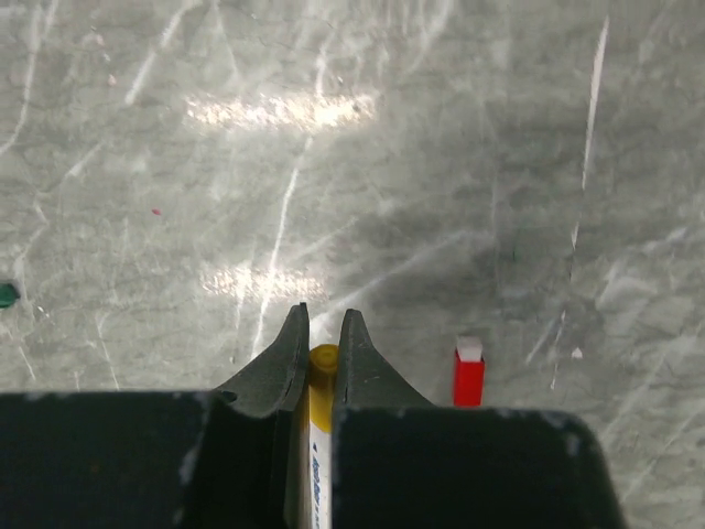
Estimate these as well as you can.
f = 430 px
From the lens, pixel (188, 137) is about 187 mm away.
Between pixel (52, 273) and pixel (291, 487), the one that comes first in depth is pixel (291, 487).
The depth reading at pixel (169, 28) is 175 mm.
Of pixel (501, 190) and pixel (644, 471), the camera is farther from pixel (644, 471).
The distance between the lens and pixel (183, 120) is 185 mm.
